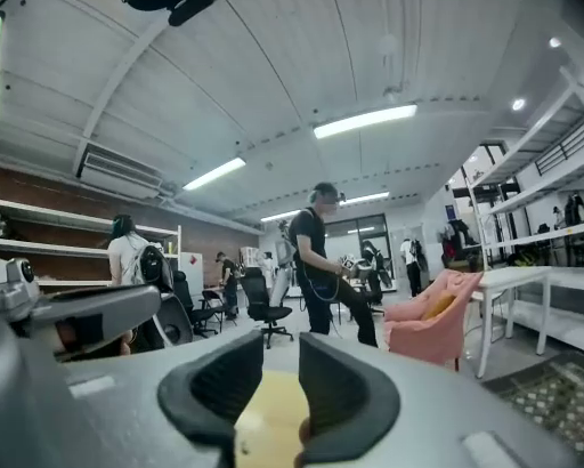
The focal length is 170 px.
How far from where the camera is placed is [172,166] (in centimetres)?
230.0

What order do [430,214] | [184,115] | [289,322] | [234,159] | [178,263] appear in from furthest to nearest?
[430,214] → [289,322] → [178,263] → [234,159] → [184,115]

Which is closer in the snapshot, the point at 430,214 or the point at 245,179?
the point at 245,179

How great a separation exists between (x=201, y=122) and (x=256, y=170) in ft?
4.21

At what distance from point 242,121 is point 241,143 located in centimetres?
38.6

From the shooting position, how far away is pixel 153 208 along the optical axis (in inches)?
110.82

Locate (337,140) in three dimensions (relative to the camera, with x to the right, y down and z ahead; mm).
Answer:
(681, -1401, 2386)

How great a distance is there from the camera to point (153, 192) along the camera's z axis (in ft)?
7.87

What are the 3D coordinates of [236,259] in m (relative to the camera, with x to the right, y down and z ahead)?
(-1.566, 0.720, 4.629)

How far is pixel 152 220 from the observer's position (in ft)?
9.01

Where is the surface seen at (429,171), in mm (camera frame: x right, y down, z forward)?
(3156, -1471, 3261)

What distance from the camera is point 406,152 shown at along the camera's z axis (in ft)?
8.76

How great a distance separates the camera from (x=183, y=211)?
124.76 inches

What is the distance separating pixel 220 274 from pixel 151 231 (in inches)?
84.63

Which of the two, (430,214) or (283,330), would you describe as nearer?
(283,330)

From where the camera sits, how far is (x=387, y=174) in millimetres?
3429

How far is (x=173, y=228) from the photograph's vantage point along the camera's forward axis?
3139 millimetres

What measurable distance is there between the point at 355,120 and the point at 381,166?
1.92 meters

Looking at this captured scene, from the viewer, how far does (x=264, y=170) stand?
292.2 cm

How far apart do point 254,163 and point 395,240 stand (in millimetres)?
4381

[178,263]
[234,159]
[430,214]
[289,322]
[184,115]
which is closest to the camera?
[184,115]

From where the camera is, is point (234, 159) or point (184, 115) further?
point (234, 159)

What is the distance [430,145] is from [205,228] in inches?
198.20
